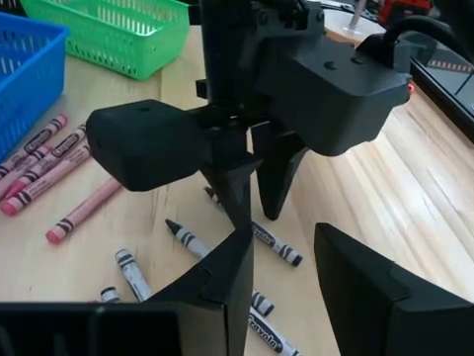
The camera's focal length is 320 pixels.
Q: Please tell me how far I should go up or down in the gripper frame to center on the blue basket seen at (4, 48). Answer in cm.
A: The up/down offset of the blue basket seen at (4, 48) from the tool axis, in the gripper's frame, is 6.5 centimeters up.
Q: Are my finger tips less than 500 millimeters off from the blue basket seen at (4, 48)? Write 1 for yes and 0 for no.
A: 1
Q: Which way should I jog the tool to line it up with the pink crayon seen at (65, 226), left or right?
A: For the pink crayon seen at (65, 226), it's left.
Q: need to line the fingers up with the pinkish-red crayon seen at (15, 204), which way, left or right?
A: The pinkish-red crayon seen at (15, 204)? left.
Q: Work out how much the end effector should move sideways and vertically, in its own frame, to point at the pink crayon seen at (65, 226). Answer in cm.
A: To line the gripper up with the pink crayon seen at (65, 226) in its own frame, it should move 13.1 centimeters to the left and 4.2 centimeters down.
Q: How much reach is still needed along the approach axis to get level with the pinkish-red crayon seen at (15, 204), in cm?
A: 8.8 centimeters more.
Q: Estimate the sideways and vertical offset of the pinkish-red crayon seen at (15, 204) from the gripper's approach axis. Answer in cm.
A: It's 16.6 centimeters to the left and 3.0 centimeters down.
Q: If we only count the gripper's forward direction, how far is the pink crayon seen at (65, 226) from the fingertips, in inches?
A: Around 3.2 inches to go.
